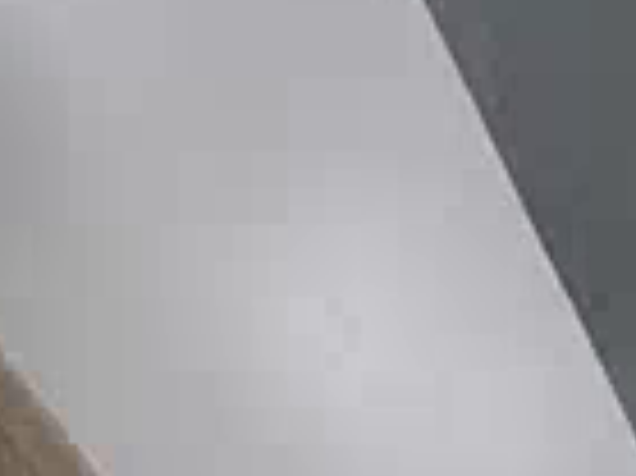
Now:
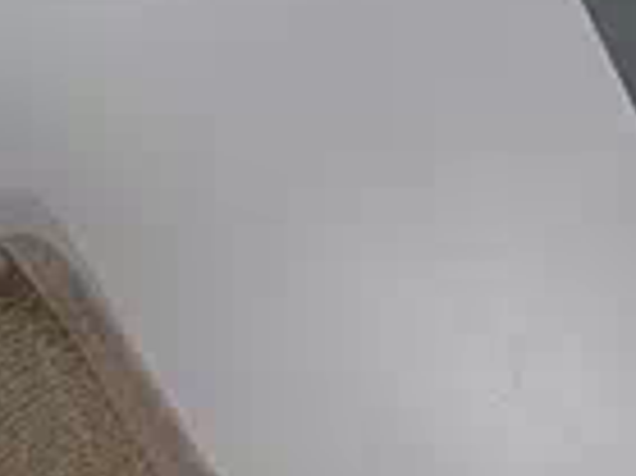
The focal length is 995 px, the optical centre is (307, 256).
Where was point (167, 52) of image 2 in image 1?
[15, 7]
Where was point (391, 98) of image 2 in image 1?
[226, 55]
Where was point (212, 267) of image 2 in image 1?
[59, 203]
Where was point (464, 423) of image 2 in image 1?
[294, 348]
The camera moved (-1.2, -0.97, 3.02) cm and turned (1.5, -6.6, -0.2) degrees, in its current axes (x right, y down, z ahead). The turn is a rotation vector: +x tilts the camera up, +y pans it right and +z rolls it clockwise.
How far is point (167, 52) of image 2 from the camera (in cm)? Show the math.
In image 1: (15, 7)
Lens distortion: small
With the camera's turn undone = (15, 7) rotated by (-1.5, 6.6, 0.2) degrees = (138, 40)
Parallax in x = 138 − 167 = -29 px
Pixels from centre = 138 − 307 = -169 px
Depth = (focal length × move right − pixels from centre × move ahead) ÷ parallax = (995 × (-1.2) − (-169) × 3.02) ÷ (-29) = (-1194 − (-510.38)) ÷ (-29) = -683.62 ÷ (-29) = 23.6 cm
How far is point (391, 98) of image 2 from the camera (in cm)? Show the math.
In image 1: (226, 55)
Lens distortion: small
With the camera's turn undone = (226, 55) rotated by (-1.5, 6.6, 0.2) degrees = (342, 82)
Parallax in x = 342 − 391 = -49 px
Pixels from centre = 342 − 307 = 35 px
Depth = (focal length × move right − pixels from centre × move ahead) ÷ parallax = (995 × (-1.2) − 35 × 3.02) ÷ (-49) = (-1194 − 105.7) ÷ (-49) = -1299.7 ÷ (-49) = 26.5 cm
